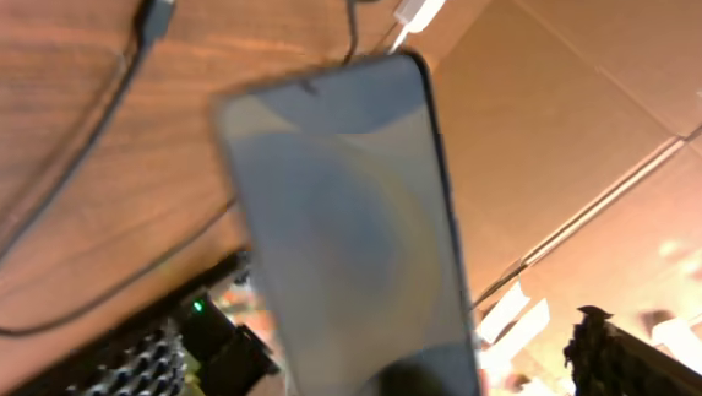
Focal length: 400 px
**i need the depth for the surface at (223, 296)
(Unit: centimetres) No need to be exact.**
61 centimetres

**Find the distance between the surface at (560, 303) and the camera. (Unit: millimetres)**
886 millimetres

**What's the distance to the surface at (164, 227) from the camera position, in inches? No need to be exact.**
14 inches

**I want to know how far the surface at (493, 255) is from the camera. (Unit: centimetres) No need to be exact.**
92 centimetres

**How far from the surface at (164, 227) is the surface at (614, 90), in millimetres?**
788 millimetres

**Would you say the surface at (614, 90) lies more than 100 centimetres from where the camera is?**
no

